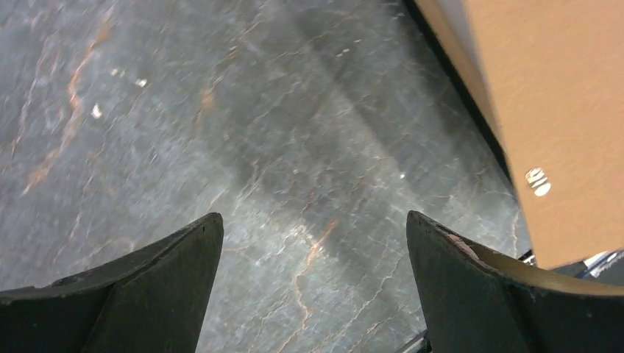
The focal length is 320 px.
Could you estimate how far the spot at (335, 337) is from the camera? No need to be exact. 13 inches
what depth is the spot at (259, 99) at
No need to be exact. 11 inches
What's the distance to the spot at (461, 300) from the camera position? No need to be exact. 4 inches
